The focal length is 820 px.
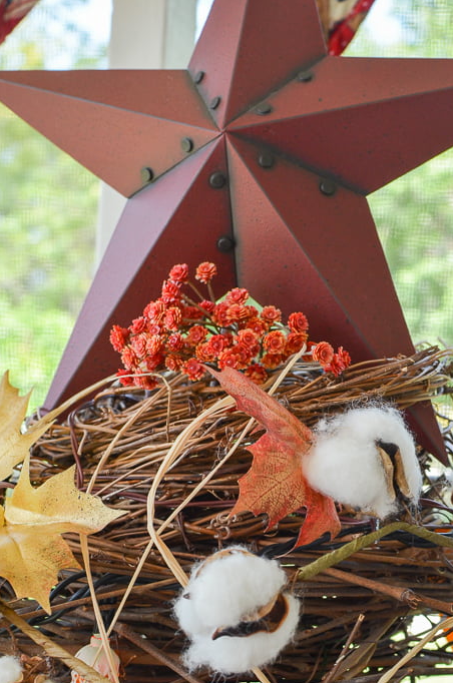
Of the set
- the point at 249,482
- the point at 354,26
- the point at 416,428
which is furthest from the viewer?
the point at 354,26

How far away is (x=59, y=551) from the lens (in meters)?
0.45

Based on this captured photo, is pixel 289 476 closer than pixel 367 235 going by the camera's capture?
Yes

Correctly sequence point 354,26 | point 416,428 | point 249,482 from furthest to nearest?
point 354,26 > point 416,428 > point 249,482

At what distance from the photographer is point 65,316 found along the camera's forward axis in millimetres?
1120

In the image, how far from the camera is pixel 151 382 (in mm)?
568

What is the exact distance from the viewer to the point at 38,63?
112 cm

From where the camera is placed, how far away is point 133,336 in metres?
0.57

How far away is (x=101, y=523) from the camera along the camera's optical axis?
425 mm

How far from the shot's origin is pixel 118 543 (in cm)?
49

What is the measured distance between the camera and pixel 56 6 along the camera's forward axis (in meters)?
1.10

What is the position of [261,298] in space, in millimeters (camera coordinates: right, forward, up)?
(26, 613, 32)

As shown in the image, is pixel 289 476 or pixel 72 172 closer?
pixel 289 476

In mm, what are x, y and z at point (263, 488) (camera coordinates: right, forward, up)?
(19, 424, -76)

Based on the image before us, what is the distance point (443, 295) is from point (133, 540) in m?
0.71

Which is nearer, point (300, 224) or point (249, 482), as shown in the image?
point (249, 482)

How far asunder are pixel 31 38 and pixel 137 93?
1.75 ft

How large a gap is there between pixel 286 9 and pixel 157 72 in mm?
119

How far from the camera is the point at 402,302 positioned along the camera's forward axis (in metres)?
1.09

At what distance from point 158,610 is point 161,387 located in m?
0.14

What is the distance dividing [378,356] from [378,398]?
0.10 metres

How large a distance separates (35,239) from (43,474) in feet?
1.95

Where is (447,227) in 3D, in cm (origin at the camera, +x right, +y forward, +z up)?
(29, 108, 15)
